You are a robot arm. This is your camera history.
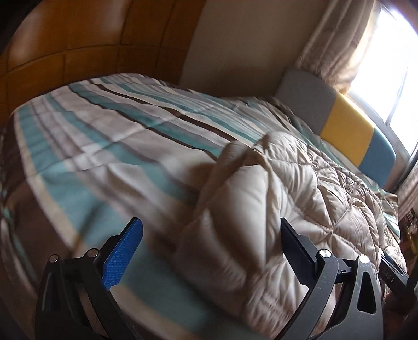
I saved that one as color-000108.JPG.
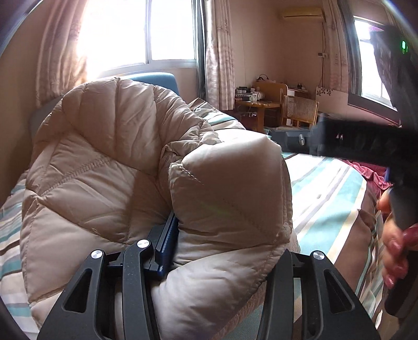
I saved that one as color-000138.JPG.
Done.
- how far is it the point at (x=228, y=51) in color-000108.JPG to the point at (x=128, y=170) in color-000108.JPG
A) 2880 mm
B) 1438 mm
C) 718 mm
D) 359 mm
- B) 1438 mm
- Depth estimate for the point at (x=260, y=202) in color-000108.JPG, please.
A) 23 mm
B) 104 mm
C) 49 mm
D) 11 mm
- B) 104 mm
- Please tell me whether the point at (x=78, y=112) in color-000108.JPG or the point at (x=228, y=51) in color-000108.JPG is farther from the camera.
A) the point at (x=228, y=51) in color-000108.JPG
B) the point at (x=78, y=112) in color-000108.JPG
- A) the point at (x=228, y=51) in color-000108.JPG
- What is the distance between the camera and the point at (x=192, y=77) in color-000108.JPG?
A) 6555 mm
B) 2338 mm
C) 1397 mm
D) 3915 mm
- C) 1397 mm
